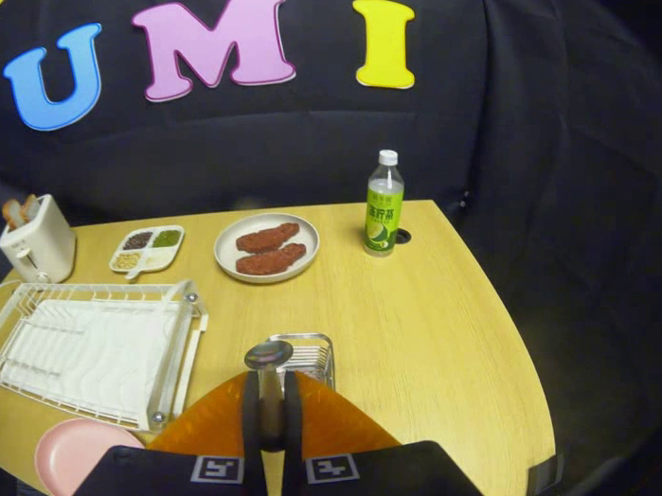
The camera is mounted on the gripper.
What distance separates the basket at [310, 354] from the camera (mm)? 378 mm from the camera.
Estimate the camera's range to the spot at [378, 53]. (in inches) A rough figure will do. It's about 23 in away.
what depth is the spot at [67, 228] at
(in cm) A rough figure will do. The depth is 56 cm.
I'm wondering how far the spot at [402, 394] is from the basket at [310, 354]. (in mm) Roughly 134 mm.
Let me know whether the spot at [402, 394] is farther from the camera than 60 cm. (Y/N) N
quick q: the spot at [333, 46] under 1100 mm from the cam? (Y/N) Y
